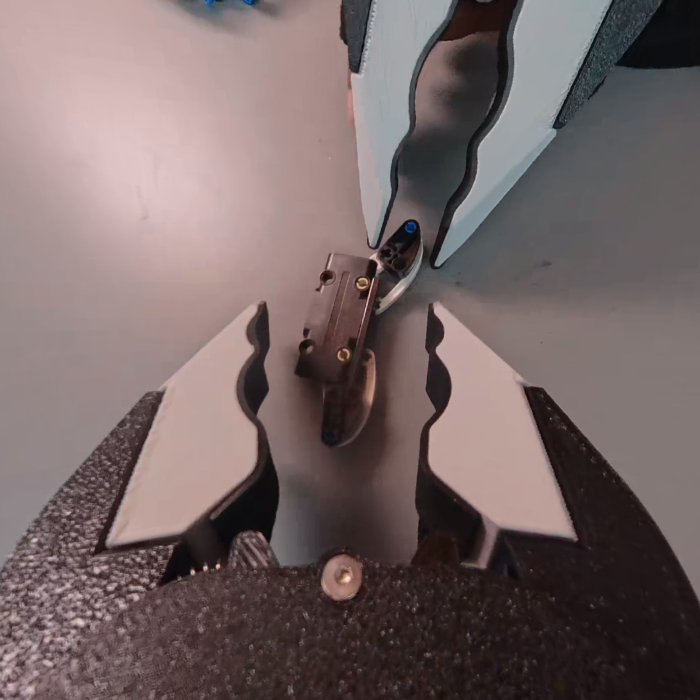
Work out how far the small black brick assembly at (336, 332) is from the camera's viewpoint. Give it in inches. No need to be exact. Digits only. 6
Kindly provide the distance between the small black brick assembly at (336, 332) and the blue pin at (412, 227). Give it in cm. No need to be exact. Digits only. 6
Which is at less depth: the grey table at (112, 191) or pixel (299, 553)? pixel (299, 553)
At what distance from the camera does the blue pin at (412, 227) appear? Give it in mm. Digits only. 158
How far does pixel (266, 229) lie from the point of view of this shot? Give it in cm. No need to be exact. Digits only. 18
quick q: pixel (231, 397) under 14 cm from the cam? Yes
